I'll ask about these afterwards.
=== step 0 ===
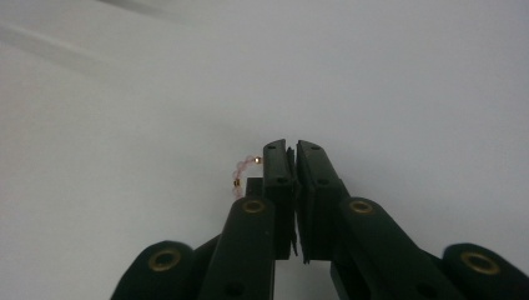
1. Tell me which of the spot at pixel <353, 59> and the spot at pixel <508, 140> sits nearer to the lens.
The closer one is the spot at pixel <508, 140>.
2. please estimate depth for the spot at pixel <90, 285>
The camera is 119 mm from the spot at pixel <90, 285>.
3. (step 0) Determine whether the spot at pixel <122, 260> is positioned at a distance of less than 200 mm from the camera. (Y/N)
Y.
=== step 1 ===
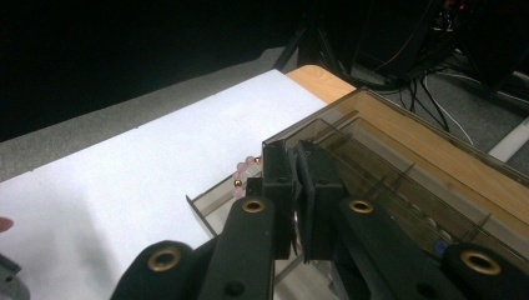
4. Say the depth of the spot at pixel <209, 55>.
I'd estimate 1423 mm.
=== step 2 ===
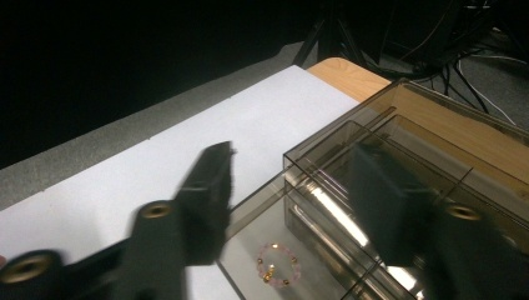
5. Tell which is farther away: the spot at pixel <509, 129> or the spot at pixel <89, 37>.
That would be the spot at pixel <89, 37>.
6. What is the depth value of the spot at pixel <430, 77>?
It's about 1432 mm away.
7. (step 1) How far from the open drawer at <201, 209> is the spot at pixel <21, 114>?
Roughly 1360 mm.
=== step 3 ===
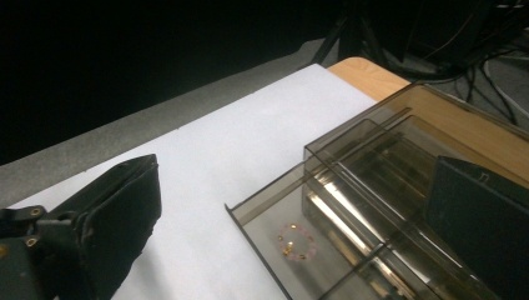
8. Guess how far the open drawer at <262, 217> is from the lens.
I'd say 210 mm.
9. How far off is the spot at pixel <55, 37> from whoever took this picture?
It's 1012 mm away.
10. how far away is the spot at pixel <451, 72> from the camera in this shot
1407 mm or so.
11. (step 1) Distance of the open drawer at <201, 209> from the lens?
I'd estimate 197 mm.
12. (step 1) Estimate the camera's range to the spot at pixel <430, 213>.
Its depth is about 246 mm.
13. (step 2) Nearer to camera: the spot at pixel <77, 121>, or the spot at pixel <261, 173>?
The closer one is the spot at pixel <261, 173>.
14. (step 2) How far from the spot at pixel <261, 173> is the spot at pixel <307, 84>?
Roughly 176 mm.
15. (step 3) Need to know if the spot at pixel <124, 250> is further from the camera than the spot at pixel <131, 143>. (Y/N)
N.
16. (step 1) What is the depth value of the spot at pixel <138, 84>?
Maybe 1314 mm.
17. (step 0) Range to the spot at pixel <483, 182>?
Estimated at 137 mm.
